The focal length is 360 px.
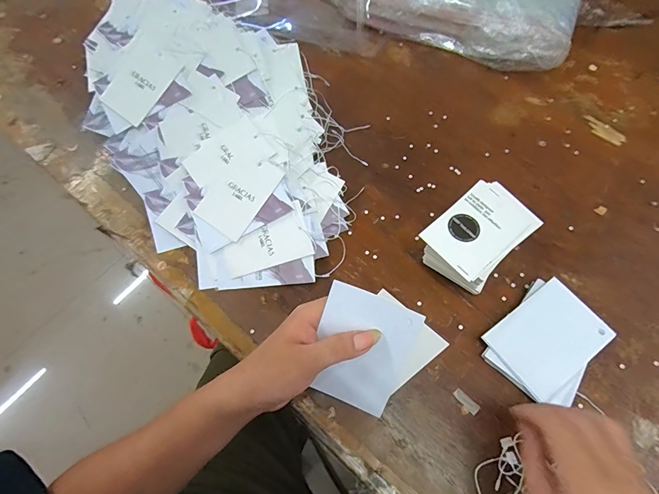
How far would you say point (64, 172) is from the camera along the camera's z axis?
43.4 centimetres

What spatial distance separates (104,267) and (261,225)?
3.179 feet

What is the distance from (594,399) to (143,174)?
501 millimetres

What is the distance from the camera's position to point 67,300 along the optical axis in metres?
1.085

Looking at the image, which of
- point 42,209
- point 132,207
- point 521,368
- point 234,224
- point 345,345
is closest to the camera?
point 345,345

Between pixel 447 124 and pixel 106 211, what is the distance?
42.1 cm

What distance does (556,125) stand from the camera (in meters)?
0.451

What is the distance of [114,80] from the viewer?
1.361 feet

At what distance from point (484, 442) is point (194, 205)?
357 mm

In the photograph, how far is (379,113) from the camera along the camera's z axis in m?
0.463

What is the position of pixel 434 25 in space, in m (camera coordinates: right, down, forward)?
(0.144, -0.304, 0.497)

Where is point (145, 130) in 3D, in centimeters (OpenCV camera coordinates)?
(-20.8, -13.2, 40.9)

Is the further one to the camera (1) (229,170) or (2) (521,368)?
(1) (229,170)

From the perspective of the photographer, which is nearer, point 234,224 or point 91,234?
point 234,224

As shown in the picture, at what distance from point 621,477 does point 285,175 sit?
351mm

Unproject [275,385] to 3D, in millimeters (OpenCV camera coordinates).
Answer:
(-39, 101, 263)

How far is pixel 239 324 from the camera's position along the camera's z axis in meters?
0.357

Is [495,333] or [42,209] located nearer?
[495,333]

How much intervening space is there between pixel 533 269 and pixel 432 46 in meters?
0.349

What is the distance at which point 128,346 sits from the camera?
104.9 cm

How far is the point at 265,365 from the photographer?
0.886 feet

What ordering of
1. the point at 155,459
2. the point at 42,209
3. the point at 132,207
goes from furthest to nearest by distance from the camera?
the point at 42,209 → the point at 132,207 → the point at 155,459

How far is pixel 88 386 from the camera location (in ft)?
3.294
